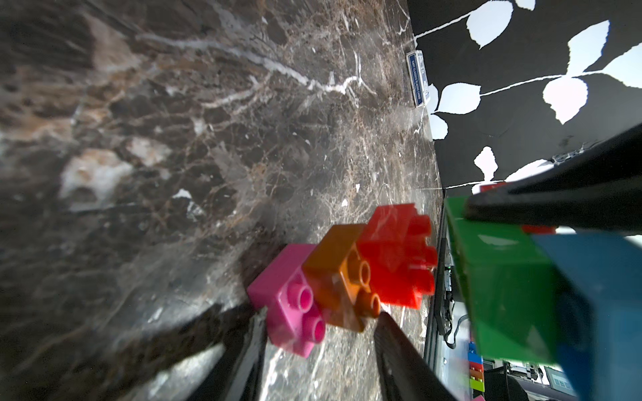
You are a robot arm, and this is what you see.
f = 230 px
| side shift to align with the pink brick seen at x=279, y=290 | Left 0.5 in. |
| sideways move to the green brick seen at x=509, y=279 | Right 2.1 in. |
